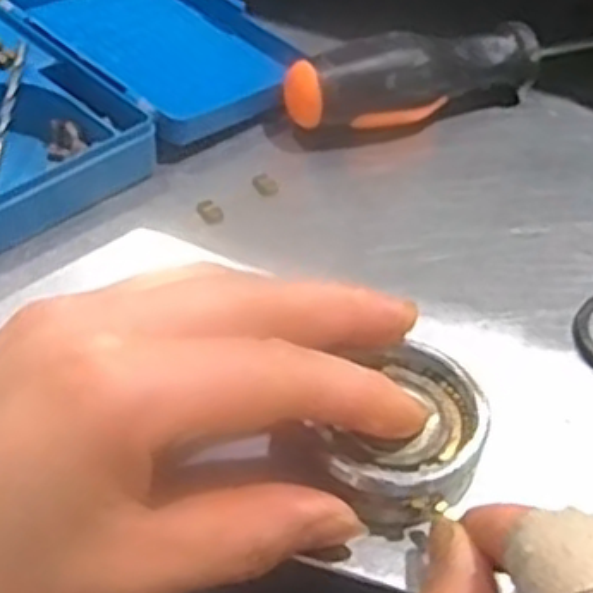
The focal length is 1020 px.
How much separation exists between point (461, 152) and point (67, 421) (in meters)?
0.215

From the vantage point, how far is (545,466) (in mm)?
274

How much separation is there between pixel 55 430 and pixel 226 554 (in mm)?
51

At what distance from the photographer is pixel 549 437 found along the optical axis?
28.3 centimetres

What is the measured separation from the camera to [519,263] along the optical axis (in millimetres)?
335

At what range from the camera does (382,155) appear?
0.374 metres

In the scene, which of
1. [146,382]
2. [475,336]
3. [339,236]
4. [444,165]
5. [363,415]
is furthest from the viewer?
[444,165]

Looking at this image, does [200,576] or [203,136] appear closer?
[200,576]

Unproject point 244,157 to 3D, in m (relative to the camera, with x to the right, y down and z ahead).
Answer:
(-0.018, -0.048, 0.363)

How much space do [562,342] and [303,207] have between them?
0.097 metres

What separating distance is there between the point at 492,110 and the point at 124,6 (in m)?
0.149

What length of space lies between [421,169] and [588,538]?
190mm

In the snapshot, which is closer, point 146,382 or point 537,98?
point 146,382

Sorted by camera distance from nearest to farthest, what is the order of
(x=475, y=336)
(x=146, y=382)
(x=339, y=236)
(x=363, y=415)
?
(x=146, y=382)
(x=363, y=415)
(x=475, y=336)
(x=339, y=236)

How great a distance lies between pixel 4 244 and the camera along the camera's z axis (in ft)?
1.024

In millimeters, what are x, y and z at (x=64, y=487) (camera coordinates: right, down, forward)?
(-48, 39, 207)

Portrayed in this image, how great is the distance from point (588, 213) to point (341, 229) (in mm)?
86

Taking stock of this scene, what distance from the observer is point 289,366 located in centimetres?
23.2

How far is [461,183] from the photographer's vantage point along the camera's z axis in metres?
0.365

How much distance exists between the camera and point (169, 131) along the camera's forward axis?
0.344m

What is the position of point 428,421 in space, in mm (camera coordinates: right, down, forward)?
(34, 33, 266)

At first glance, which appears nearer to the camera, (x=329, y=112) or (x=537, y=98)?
(x=329, y=112)

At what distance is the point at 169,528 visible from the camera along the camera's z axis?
0.740ft
